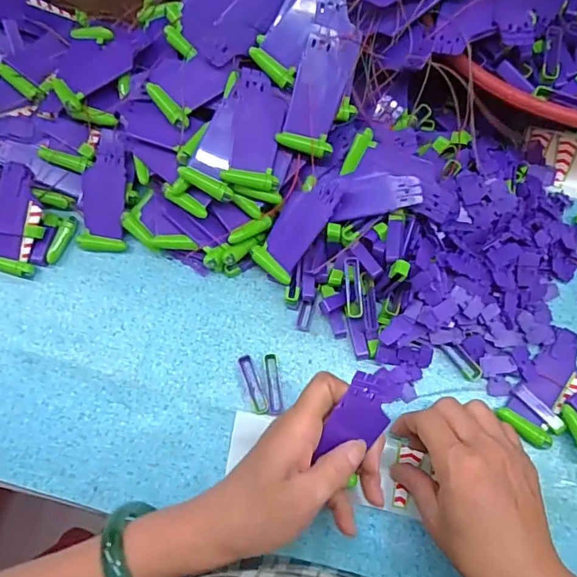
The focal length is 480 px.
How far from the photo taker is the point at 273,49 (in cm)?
37.2

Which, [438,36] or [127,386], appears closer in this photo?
[438,36]

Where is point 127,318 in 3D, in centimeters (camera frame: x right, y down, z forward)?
(-13.3, 2.5, 41.0)

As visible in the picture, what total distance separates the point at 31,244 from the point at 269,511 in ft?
0.985

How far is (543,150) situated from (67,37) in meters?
0.437

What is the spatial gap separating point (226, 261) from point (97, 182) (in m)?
0.135

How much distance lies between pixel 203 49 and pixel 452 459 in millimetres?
349

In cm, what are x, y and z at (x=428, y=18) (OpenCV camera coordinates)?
(10.5, -20.1, 35.3)

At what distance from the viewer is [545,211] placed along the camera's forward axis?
384mm

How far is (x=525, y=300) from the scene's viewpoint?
0.370 metres

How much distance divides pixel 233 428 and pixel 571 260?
0.991ft

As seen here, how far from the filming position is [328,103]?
36.4 cm

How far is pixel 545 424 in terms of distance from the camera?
349 millimetres

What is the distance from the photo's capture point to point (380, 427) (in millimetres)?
304

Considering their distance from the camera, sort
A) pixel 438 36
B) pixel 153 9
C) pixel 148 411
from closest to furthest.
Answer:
pixel 438 36
pixel 148 411
pixel 153 9

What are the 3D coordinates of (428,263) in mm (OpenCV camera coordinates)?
(106, -19, 358)

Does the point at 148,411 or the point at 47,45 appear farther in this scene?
the point at 47,45

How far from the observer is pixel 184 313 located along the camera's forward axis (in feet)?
1.336

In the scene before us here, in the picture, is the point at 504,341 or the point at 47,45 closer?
the point at 504,341

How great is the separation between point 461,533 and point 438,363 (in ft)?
0.423

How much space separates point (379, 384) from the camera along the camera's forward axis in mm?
291

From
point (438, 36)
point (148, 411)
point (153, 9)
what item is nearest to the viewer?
point (438, 36)

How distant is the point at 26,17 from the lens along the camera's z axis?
446 mm
